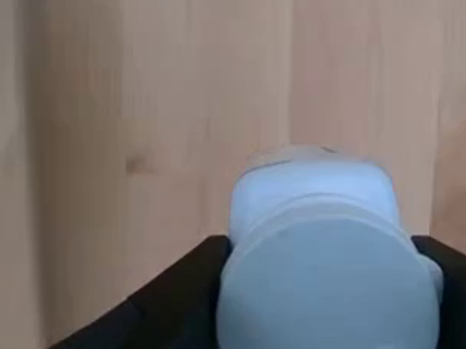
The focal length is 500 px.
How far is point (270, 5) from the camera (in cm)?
28.2
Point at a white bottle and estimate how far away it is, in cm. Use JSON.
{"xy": [328, 296], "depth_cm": 8.4}
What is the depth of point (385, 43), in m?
0.295
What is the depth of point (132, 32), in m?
0.274
